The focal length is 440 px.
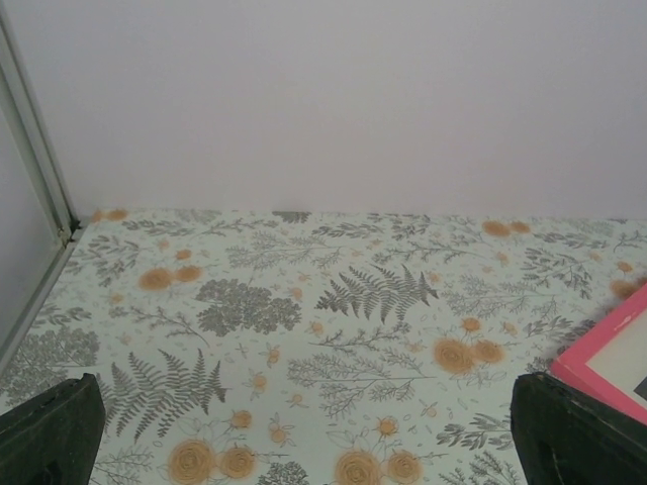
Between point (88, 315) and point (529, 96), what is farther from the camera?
point (529, 96)

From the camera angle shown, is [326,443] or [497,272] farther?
[497,272]

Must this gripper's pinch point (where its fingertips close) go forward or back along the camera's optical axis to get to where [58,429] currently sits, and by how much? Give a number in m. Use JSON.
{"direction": "back", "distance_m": 0.018}

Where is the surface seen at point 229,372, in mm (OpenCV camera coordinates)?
(-97, 134, 446)

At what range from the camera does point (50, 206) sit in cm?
59.5

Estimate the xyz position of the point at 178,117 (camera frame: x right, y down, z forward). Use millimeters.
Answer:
(-191, -164, 560)

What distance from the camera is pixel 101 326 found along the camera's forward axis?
0.475 metres

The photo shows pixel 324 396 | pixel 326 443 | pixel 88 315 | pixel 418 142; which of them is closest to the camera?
pixel 326 443

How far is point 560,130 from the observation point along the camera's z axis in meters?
0.611

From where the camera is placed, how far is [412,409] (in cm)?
43.2

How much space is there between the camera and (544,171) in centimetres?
65.3

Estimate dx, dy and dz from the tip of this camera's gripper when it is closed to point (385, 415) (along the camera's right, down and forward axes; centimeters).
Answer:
(6.3, 13.3, 33.1)

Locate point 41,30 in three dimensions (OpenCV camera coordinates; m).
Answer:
(-0.323, -0.243, 0.476)

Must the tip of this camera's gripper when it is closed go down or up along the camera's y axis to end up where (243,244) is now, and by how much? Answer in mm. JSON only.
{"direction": "up", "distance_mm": 32}

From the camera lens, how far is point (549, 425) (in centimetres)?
8.2

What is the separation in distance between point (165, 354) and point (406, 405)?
10.00 inches

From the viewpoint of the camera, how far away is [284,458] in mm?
385

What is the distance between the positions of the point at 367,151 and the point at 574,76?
26.9 cm

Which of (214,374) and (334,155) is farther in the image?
(334,155)

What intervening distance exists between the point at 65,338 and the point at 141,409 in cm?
13.2

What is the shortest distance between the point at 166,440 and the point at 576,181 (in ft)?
2.127

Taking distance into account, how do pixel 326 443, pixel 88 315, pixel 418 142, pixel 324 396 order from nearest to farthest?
pixel 326 443
pixel 324 396
pixel 88 315
pixel 418 142

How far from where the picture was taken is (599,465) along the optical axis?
0.229 ft

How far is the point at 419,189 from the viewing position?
660 millimetres

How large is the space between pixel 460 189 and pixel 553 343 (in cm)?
25.3

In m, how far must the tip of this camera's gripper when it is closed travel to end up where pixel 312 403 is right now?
0.355

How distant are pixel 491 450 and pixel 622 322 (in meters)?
0.243
